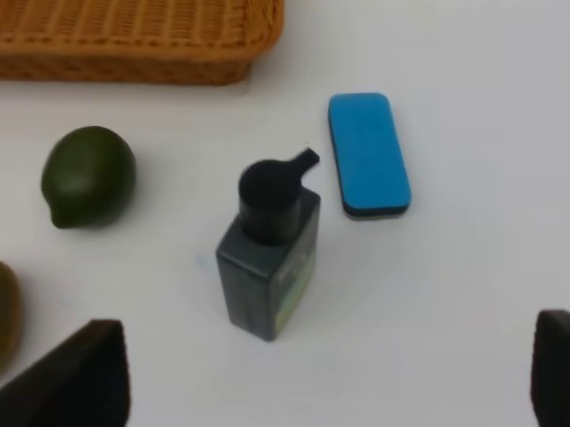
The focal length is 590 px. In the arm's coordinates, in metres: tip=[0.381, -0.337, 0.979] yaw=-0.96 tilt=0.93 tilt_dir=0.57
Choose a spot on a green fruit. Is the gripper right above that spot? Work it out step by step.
Green fruit: pixel (88, 183)
Going straight down, the gripper lands: below the picture
Error right in the picture ≈ -0.137 m
Error up in the picture ≈ 0.170 m
Picture right, in the arm's axes = (cos(yaw), sin(yaw)) = (cos(-0.96), sin(-0.96)) = (0.574, -0.819)
Picture up, in the arm's axes = (-sin(yaw), cos(yaw)) = (0.819, 0.574)
Move = error right * picture right + error up * picture up = -0.137 * (0.574, -0.819) + 0.170 * (0.819, 0.574) = (0.061, 0.210) m
New position = tip + move = (0.381, -0.337) + (0.061, 0.210) = (0.442, -0.127) m
Distance to move = sqrt(0.061^2 + 0.210^2) = 0.219 m
Lined up (within 0.02 m)? 0.219 >= 0.02, so no
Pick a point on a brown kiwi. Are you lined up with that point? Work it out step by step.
Brown kiwi: pixel (11, 308)
Going straight down, the gripper lands: below the picture
Error right in the picture ≈ -0.173 m
Error up in the picture ≈ 0.092 m
Picture right, in the arm's axes = (cos(yaw), sin(yaw)) = (cos(-0.96), sin(-0.96)) = (0.574, -0.819)
Picture up, in the arm's axes = (-sin(yaw), cos(yaw)) = (0.819, 0.574)
Move = error right * picture right + error up * picture up = -0.173 * (0.574, -0.819) + 0.092 * (0.819, 0.574) = (-0.024, 0.194) m
New position = tip + move = (0.381, -0.337) + (-0.024, 0.194) = (0.357, -0.143) m
Distance to move = sqrt((-0.024)^2 + 0.194^2) = 0.195 m
Lined up (within 0.02 m)? 0.195 >= 0.02, so no
